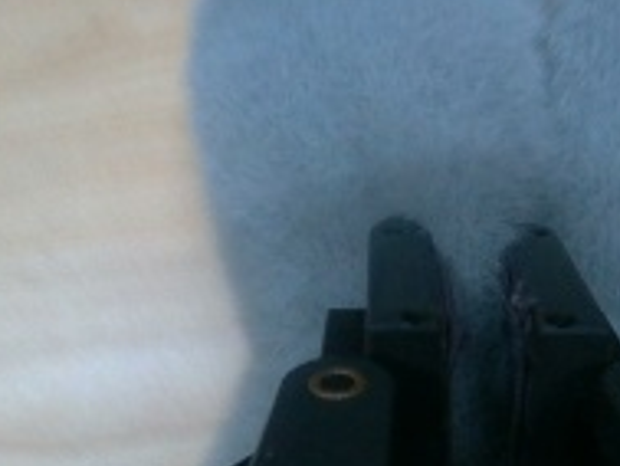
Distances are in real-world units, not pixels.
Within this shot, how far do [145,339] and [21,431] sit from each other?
2.9cm

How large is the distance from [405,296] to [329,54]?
3.63 inches

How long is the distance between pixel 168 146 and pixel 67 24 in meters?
0.06

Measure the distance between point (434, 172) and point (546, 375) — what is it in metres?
0.06

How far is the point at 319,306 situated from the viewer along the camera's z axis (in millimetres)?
125

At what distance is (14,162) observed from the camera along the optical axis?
0.18 meters

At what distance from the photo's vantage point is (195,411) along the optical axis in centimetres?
13.9

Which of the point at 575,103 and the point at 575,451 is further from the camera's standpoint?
the point at 575,103

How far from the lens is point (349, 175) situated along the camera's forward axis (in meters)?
0.14

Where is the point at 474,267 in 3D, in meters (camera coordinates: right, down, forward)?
(0.026, 0.005, 0.109)

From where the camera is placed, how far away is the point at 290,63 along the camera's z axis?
0.544ft

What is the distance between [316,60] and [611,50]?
6.5cm

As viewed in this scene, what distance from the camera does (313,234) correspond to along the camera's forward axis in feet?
0.45

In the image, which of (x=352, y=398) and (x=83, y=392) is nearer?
(x=352, y=398)

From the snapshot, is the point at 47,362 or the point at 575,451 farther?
the point at 47,362

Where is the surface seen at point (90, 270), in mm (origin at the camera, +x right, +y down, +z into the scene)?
(-47, 8, 160)

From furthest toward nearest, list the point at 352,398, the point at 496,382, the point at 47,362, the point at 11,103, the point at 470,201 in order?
the point at 11,103 → the point at 47,362 → the point at 470,201 → the point at 496,382 → the point at 352,398

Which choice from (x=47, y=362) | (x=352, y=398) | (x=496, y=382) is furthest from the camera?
(x=47, y=362)

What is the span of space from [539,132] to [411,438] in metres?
0.08

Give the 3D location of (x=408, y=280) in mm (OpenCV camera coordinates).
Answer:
(13, 6, 89)

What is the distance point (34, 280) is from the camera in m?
0.16

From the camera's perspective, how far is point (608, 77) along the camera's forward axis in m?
0.14

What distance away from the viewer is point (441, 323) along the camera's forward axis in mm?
80
